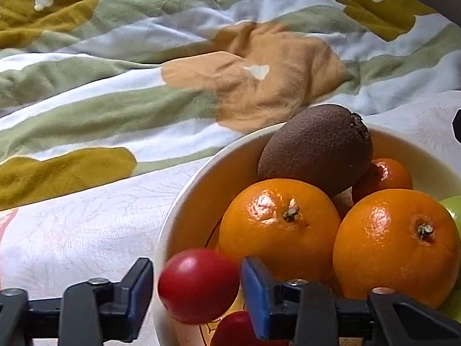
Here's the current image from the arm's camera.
Query: Going left to right through the image, is the red tomato located at (200, 282) the first of the small orange fruit located at (397, 239) and the red tomato located at (200, 282) you would count? Answer in JSON.
Result: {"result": "yes"}
Query: Where should a text box go to avoid covering the small orange fruit located at (397, 239), left or right? Answer in JSON.
Result: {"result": "left"}
